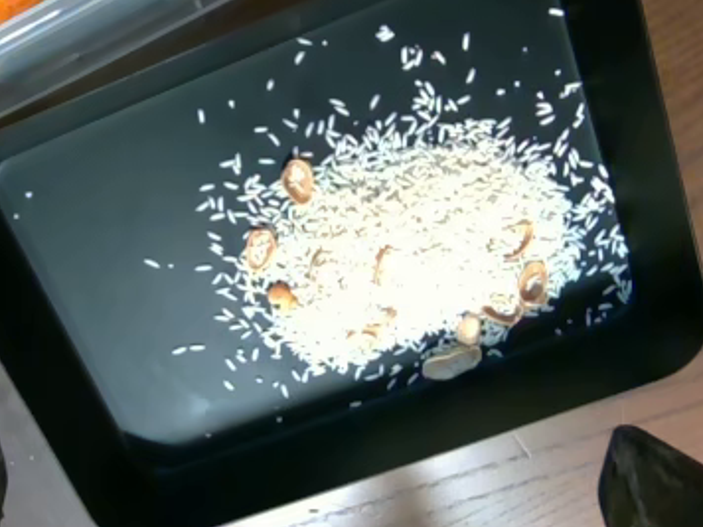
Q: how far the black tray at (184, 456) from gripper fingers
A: About 23.7 centimetres
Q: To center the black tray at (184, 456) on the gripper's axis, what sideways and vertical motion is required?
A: Left by 5.5 centimetres / down by 15.4 centimetres
